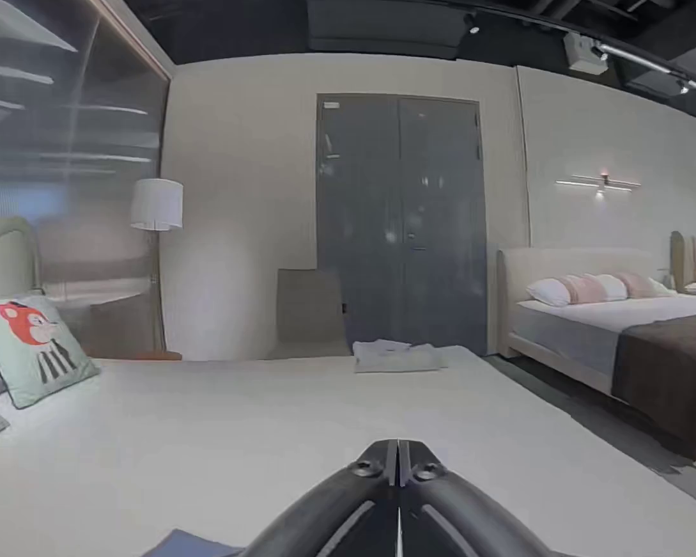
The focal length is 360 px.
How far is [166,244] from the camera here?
9.428ft

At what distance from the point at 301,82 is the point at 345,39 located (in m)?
0.53

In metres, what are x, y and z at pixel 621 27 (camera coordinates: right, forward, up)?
(3.086, 2.774, 3.080)

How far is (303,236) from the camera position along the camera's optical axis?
9.622 ft

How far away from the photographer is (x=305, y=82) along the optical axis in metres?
2.88

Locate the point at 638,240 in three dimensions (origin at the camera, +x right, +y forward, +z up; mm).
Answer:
(3032, 2986, 432)

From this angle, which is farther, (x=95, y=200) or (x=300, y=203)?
(x=300, y=203)

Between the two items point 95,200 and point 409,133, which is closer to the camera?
point 95,200

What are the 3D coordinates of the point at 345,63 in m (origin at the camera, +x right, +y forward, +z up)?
(-0.082, 2.881, 1.896)

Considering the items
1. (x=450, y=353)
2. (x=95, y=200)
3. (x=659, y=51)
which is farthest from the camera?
(x=659, y=51)

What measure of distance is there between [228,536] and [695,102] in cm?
598.2

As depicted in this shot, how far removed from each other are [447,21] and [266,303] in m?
2.71

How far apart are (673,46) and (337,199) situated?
3.79 m

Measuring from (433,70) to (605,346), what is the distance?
2699mm

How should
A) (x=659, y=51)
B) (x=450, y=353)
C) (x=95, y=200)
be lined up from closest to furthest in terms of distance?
(x=450, y=353), (x=95, y=200), (x=659, y=51)

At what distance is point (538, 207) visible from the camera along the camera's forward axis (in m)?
2.96

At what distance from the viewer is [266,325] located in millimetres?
2930

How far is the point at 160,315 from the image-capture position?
2.83 m

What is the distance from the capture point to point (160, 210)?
212.7 centimetres

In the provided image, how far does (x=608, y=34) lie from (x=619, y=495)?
4703 mm

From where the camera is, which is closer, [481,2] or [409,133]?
[481,2]

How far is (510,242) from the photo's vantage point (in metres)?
2.98

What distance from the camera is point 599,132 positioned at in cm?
293.9
